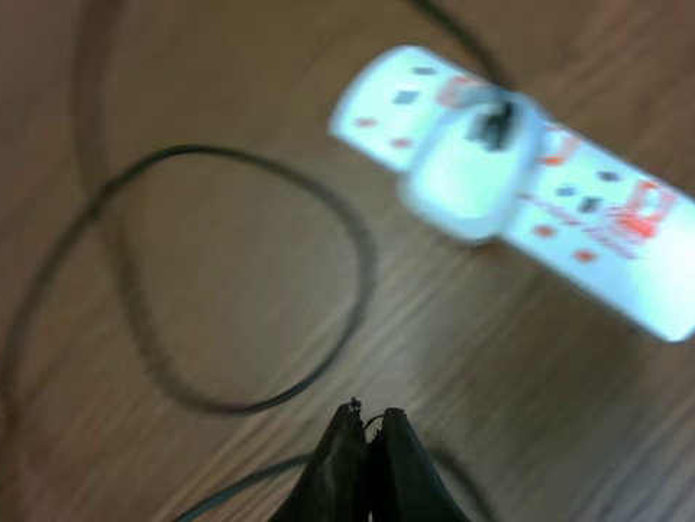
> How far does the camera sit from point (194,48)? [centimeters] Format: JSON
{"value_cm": 31.9}
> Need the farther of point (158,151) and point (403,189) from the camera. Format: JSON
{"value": "point (158,151)"}
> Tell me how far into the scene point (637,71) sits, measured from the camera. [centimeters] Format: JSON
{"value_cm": 25.1}
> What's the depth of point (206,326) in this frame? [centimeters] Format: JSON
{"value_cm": 29.6}
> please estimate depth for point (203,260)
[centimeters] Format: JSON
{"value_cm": 30.1}
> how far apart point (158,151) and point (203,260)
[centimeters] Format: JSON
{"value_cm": 8.1}
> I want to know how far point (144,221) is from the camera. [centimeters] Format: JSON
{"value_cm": 31.4}
